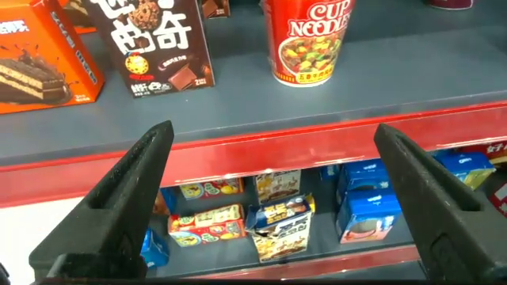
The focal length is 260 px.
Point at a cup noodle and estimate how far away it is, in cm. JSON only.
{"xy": [308, 39], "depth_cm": 22.0}
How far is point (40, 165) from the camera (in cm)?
22.9
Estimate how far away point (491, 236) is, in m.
0.069
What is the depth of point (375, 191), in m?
0.494
